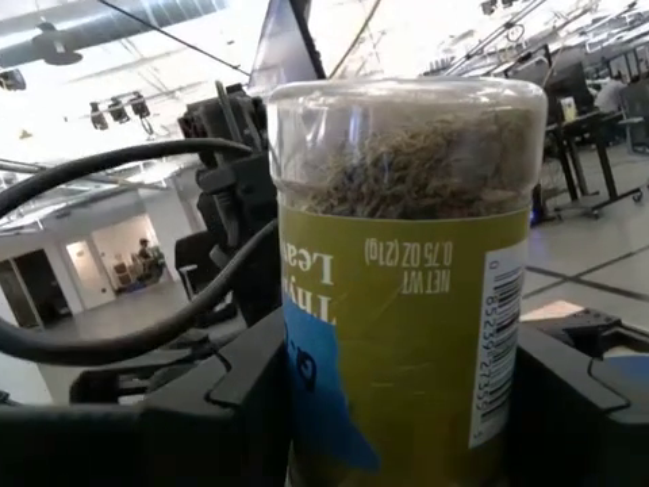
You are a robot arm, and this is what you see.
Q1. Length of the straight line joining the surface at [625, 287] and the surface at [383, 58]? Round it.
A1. 3.2m.

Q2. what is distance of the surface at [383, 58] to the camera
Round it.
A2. 4.6m.

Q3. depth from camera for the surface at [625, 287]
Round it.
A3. 2.6m.

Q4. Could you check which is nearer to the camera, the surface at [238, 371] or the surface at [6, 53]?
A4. The surface at [238, 371].

